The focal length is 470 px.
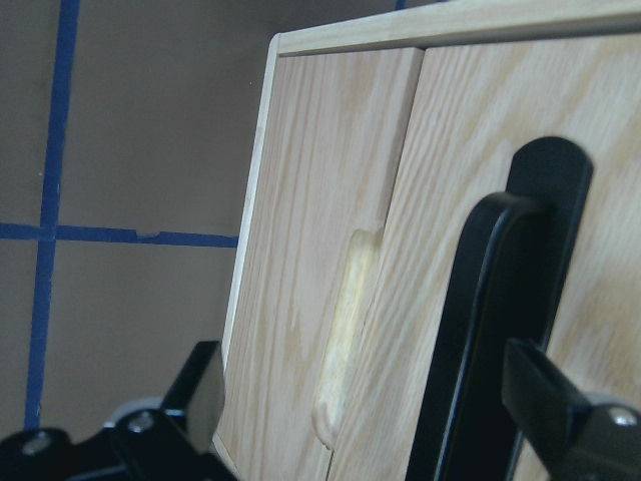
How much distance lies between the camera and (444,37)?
20.5cm

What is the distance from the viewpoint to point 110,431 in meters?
0.097

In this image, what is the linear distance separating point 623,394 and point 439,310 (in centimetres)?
7.4

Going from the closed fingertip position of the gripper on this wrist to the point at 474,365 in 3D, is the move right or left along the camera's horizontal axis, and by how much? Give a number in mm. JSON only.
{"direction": "right", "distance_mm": 36}

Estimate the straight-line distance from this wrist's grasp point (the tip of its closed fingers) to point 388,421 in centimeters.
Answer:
7.9

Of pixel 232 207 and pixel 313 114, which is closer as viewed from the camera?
pixel 313 114

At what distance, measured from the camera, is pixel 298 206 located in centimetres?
29.8

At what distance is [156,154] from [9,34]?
103 mm

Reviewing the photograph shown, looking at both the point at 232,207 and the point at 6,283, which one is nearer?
the point at 6,283

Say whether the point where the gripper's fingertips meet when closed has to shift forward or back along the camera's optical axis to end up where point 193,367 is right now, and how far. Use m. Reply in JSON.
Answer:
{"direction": "back", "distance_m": 0.034}

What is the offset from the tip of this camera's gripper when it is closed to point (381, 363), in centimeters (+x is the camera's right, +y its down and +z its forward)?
(1.4, 2.1, 6.7)

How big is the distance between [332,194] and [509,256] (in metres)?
0.135

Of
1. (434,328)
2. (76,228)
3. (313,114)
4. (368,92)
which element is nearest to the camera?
(434,328)

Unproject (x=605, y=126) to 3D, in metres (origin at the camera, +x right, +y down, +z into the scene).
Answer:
(0.088, -0.036, 0.149)

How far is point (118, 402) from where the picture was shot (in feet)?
1.185

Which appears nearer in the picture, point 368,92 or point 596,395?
point 596,395

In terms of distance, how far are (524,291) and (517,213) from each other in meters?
0.028

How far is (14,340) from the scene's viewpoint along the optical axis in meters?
0.310

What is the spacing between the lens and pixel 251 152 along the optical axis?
359 mm

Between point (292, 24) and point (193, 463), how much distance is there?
33.1cm

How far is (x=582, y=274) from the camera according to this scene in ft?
0.502

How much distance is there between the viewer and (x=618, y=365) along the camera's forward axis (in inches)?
5.65

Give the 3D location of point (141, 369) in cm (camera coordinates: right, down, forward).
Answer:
(-14.5, 10.1, 36.3)

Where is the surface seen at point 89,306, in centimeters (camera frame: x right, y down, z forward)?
(-16.8, 4.7, 32.9)

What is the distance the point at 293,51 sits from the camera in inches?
12.30

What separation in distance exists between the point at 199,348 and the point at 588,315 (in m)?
0.123

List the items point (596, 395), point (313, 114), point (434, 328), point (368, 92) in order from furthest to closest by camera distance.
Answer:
point (313, 114) → point (368, 92) → point (434, 328) → point (596, 395)
